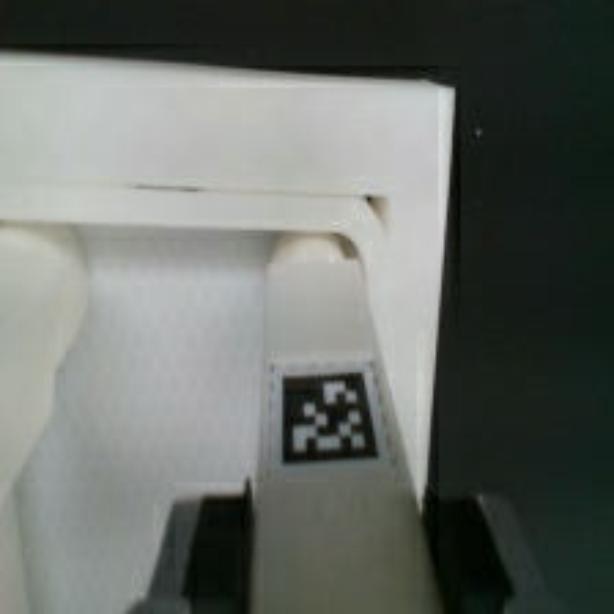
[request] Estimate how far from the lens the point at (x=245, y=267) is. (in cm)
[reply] Roughly 17.3 centimetres from the viewpoint.
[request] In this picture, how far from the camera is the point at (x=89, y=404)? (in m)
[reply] It's 0.177 metres away.
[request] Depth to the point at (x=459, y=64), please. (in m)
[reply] Estimated at 0.168 metres.
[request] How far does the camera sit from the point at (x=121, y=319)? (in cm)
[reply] Looks like 17.1 centimetres.
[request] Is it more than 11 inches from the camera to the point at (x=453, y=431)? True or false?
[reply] False.
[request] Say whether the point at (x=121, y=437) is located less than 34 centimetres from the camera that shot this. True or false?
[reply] True.
